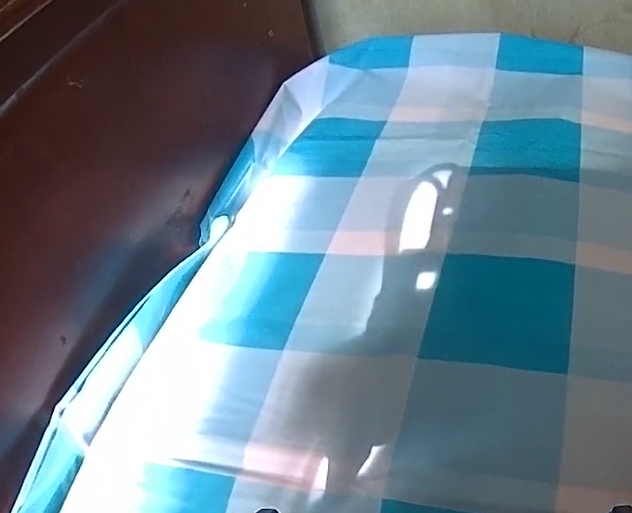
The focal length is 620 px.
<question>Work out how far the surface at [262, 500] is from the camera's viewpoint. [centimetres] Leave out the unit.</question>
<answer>20.1</answer>
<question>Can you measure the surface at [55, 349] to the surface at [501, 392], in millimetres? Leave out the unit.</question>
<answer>173</answer>
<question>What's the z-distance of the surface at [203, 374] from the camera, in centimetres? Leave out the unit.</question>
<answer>24.9</answer>
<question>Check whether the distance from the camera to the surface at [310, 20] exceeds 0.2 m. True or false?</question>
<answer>True</answer>
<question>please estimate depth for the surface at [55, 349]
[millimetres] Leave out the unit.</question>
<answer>232</answer>
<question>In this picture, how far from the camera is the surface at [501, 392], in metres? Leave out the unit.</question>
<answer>0.206</answer>
